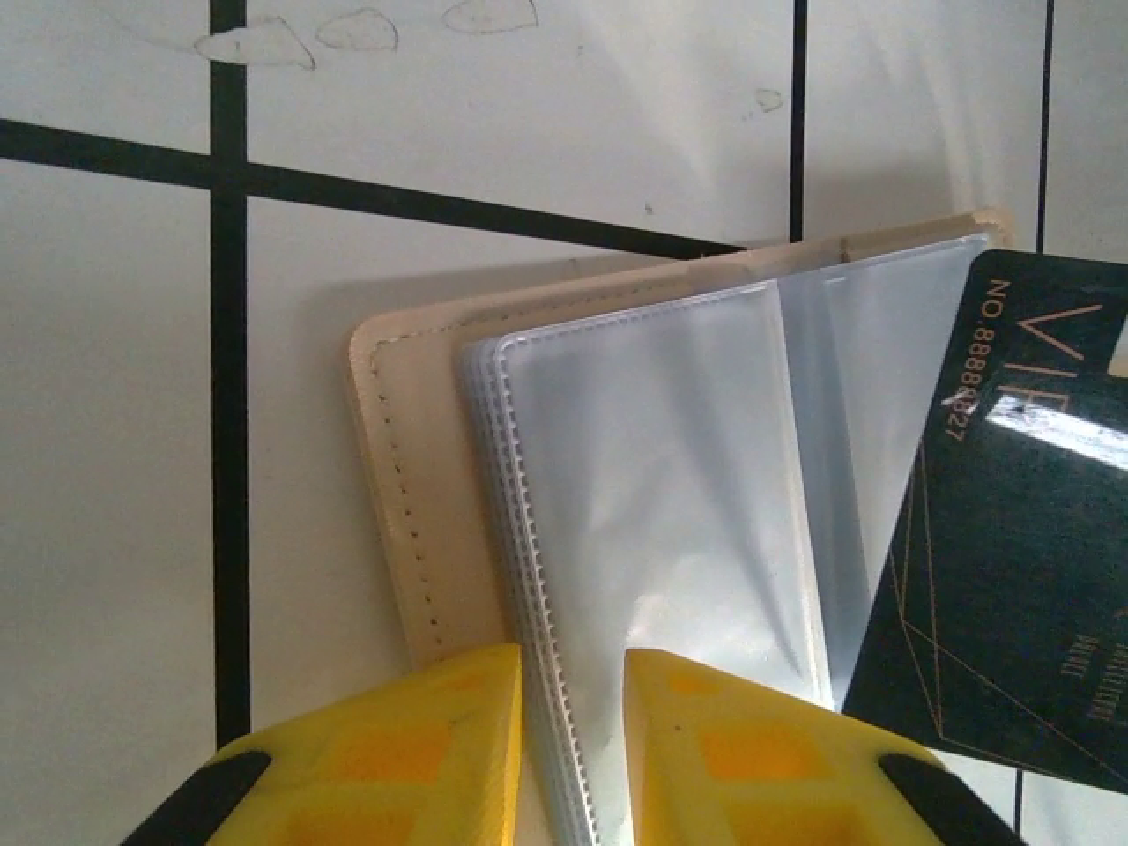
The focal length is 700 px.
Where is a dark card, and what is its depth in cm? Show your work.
Location: (993, 660)
Edge pixels: (983, 759), (1101, 263)
Size in the image = √((1101 − 983)² + (759 − 263)²) = 510 px
Real size ≈ 8.4 cm
Depth = focal length × real size / size in the image = 700 × 8.4 / 510 = 11.5 cm
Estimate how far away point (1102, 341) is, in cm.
10.3
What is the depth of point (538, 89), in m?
0.102
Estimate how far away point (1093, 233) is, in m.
0.203
